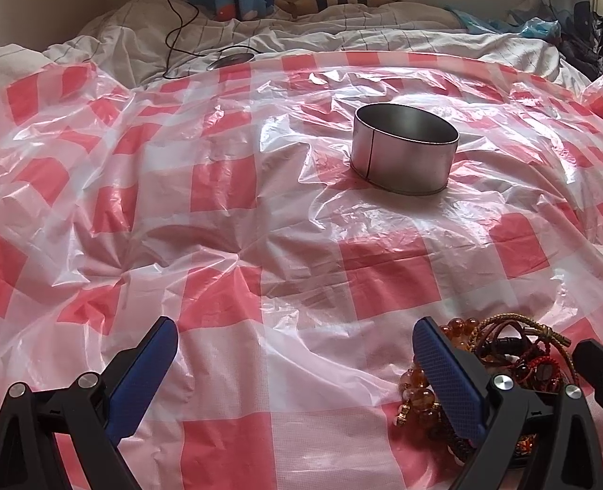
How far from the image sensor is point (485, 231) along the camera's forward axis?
193mm

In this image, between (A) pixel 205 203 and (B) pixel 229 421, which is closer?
(B) pixel 229 421

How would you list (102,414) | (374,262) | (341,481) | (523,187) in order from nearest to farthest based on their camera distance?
(102,414) → (341,481) → (374,262) → (523,187)

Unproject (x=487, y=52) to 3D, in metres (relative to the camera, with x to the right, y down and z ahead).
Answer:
(0.489, -0.495, 0.520)

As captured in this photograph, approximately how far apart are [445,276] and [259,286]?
0.123 m

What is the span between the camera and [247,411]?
0.122 meters

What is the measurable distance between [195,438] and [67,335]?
4.36 inches

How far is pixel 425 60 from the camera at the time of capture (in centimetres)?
41.7

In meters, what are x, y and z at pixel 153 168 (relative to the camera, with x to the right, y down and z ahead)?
(-0.139, -0.072, 0.243)

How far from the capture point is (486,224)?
19.8cm

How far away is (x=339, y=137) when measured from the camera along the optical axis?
292 mm

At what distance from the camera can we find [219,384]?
136 millimetres

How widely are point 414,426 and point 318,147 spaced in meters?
0.242

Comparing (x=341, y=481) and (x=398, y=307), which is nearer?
(x=341, y=481)

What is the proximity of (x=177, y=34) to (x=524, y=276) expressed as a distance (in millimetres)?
833

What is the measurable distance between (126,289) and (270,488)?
157 millimetres

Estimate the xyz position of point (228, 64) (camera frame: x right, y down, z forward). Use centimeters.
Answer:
(-14.6, -36.5, 49.8)

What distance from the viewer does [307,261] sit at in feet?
0.633

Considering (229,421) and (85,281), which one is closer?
(229,421)

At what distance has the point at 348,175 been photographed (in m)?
0.248

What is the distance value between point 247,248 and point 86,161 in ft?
0.738

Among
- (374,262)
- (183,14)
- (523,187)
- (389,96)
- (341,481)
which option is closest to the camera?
(341,481)

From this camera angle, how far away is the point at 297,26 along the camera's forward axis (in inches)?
25.19
